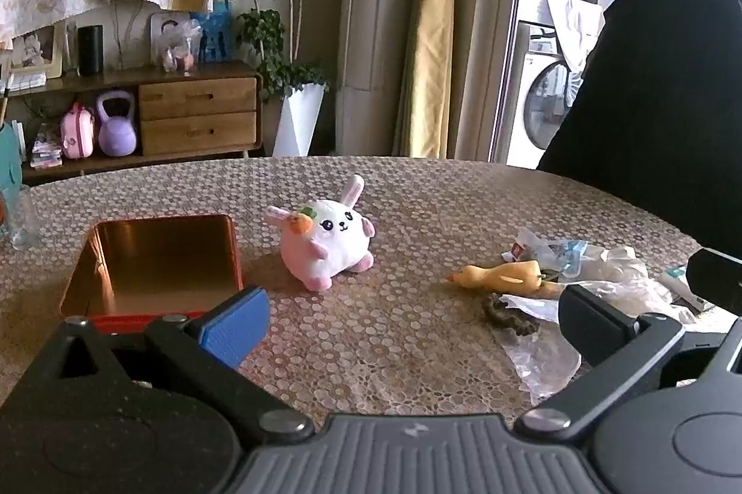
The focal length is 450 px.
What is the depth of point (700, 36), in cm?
82.7
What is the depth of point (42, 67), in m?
1.410
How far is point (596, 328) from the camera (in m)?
0.116
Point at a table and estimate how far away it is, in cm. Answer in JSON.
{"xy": [420, 196], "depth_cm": 77.3}
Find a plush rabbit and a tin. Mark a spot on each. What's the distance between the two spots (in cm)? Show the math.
Plush rabbit: pixel (327, 241), depth ≈ 47.7 cm
Tin: pixel (155, 262), depth ≈ 47.9 cm
Gap across the image ≈ 22.5 cm
Depth gap = 47.9 - 47.7 = 0.2 cm
Total distance = √(gap across the image² + depth gap²) = √(22.5² + 0.2²) = 22.5 cm
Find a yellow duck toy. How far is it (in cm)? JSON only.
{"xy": [501, 280], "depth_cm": 50.9}
